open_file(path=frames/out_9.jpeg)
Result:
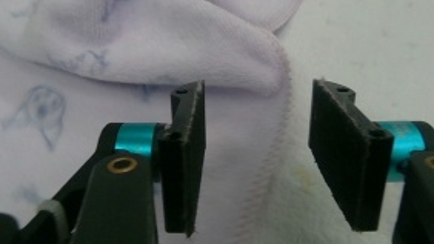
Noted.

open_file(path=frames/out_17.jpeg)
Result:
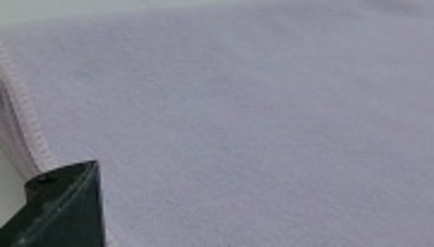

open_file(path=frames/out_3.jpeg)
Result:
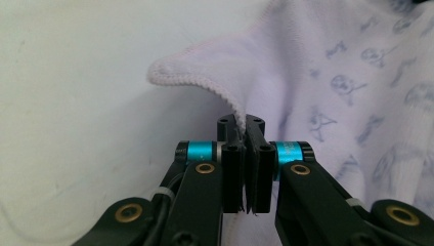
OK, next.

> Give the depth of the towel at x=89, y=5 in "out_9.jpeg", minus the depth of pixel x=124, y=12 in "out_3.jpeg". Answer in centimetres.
-5.3 centimetres
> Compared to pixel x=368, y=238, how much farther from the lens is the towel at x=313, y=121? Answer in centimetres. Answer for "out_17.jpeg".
roughly 5.1 centimetres
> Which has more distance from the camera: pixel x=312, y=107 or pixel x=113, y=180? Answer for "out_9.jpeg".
pixel x=312, y=107
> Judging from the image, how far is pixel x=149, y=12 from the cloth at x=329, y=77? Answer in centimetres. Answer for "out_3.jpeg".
roughly 15.6 centimetres
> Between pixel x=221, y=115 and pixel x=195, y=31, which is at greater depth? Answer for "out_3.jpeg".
pixel x=195, y=31
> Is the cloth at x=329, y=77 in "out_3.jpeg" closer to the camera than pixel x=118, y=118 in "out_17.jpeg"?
yes
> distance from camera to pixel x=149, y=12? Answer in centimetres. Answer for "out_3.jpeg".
roughly 19.0 centimetres
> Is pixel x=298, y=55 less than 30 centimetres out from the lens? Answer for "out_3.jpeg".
yes
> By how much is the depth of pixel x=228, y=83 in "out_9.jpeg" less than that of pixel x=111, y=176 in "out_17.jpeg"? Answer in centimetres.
6.5 centimetres
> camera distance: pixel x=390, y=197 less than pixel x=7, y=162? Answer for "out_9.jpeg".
yes
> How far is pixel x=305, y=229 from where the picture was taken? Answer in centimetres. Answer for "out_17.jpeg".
roughly 17.7 centimetres
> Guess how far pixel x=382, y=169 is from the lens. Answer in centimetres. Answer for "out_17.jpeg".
roughly 21.1 centimetres
